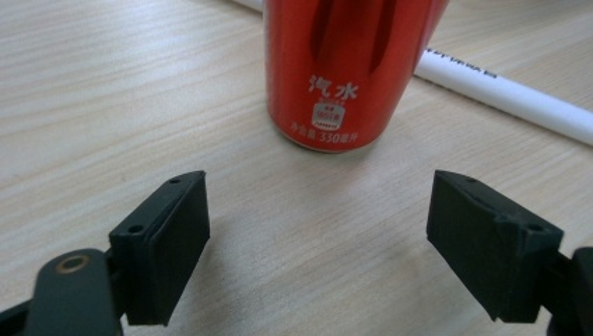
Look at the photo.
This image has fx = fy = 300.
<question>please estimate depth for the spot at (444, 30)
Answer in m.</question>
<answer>Around 0.183 meters</answer>
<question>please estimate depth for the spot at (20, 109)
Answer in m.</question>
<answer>Around 0.135 meters</answer>
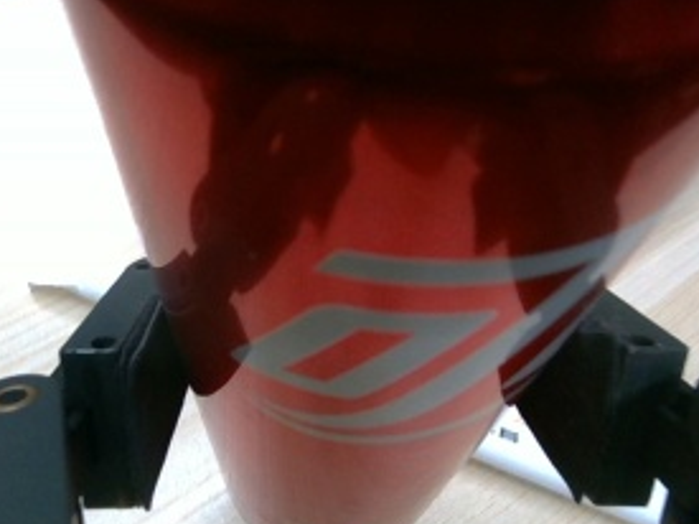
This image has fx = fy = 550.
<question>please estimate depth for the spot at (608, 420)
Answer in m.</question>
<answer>Around 0.076 meters</answer>
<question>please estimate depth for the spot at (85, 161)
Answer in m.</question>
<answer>Around 0.265 meters</answer>
